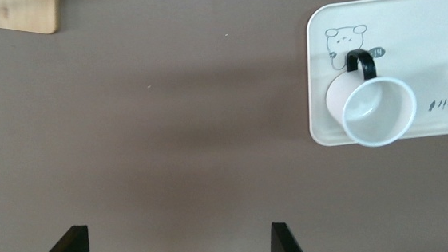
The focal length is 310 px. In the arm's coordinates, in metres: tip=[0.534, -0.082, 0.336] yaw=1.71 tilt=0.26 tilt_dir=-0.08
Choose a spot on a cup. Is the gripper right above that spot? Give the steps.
Cup: at (373, 107)
Going straight down, the gripper lands at: (206, 81)
Offset right in the picture ≈ 0.262 m
Offset up in the picture ≈ -0.042 m
Picture right, in the arm's axes = (cos(yaw), sin(yaw)) = (cos(1.71), sin(1.71)) = (-0.139, 0.990)
Picture up, in the arm's axes = (-sin(yaw), cos(yaw)) = (-0.990, -0.139)
Move = offset right × picture right + offset up × picture up = 0.262 × (-0.139, 0.990) + (-0.042) × (-0.990, -0.139) = (0.005, 0.265) m
Target = tip + move = (0.534, -0.082) + (0.005, 0.265) = (0.539, 0.183) m
Distance to move = √(0.005² + 0.265²) = 0.265 m
Lined up (within 0.02 m)? 0.265 ≥ 0.02, so no
